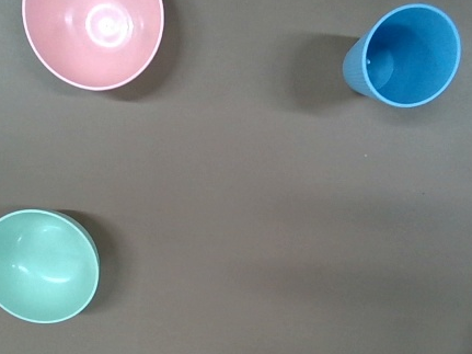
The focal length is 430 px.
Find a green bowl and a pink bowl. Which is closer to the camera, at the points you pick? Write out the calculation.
Green bowl: at (36, 257), depth ~ 51.6 cm
Pink bowl: at (92, 2), depth ~ 44.0 cm
Comparison: 44.0 < 51.6
Closer to the camera: pink bowl
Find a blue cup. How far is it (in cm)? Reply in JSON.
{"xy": [404, 63], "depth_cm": 43.4}
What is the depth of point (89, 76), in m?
0.439
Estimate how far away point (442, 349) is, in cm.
54.0
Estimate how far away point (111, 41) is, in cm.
45.3
